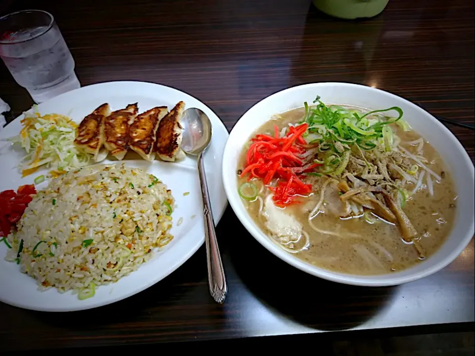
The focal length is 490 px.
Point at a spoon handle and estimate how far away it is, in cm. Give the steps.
Pixel: (211, 243)
Endpoints: (201, 154), (220, 302)
Apparent span = √((220 − 201)² + (302 − 154)²) = 149 px
True span ≈ 12.4 cm
Distance from the camera = focal length × true span / apparent span = 490 × 12.4 / 149 = 40.8 cm
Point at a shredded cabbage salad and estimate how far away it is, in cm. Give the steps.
Pixel: (49, 144)
Endpoints: (21, 121), (83, 166)
Apparent span = √((83 − 21)² + (166 − 121)²) = 77 px
True span ≈ 8.1 cm
Distance from the camera = focal length × true span / apparent span = 490 × 8.1 / 77 = 51.5 cm
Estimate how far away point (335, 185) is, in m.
0.440
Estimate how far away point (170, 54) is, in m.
0.666
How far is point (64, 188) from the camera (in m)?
0.459
